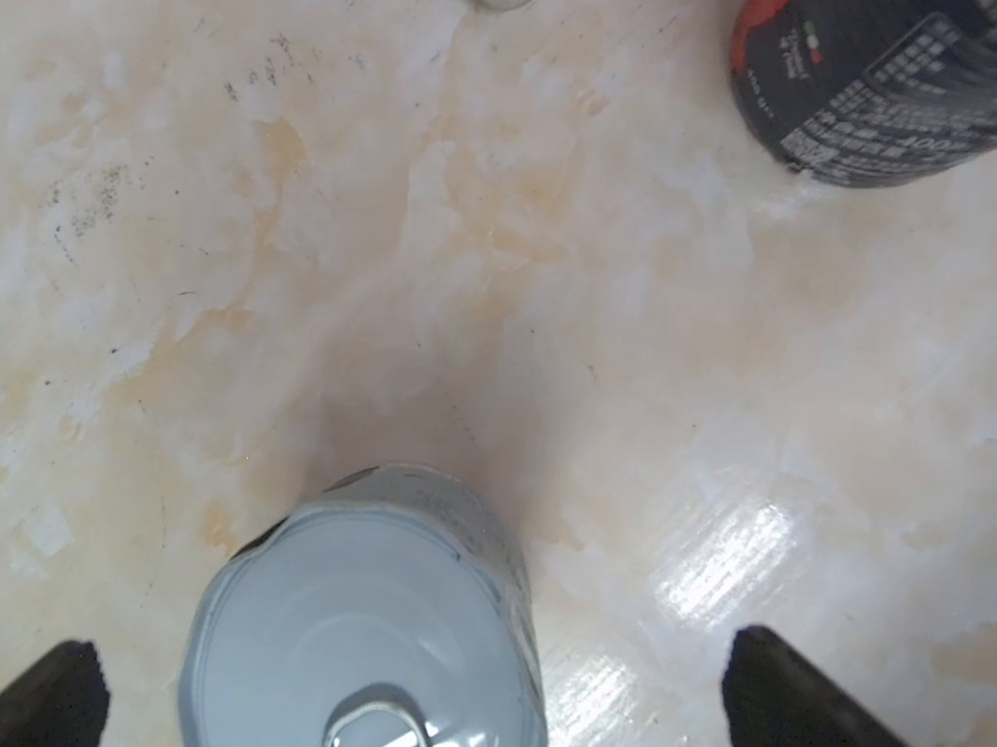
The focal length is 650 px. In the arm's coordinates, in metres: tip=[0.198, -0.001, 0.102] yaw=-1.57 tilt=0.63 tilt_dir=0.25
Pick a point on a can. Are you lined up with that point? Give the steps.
Can: at (364, 713)
Going straight down, the gripper lands at: (437, 587)
Gap right in the image: about -0.015 m
Gap up in the image: about -0.023 m
Image right, in the arm's axes = (cos(yaw), sin(yaw)) = (cos(-1.57), sin(-1.57)) = (0.001, -1.000)
Image up, in the arm's axes = (-sin(yaw), cos(yaw)) = (1.000, 0.001)
Move = gap right * image right + gap up * image up = -0.015 * (0.001, -1.000) + (-0.023) * (1.000, 0.001) = (-0.023, 0.015) m
New position = tip + move = (0.198, -0.001) + (-0.023, 0.015) = (0.175, 0.014) m
Length of the move = sqrt((-0.023)^2 + 0.015^2) = 0.027 m
Lined up (within 0.02 m)? 0.027 >= 0.02, so no
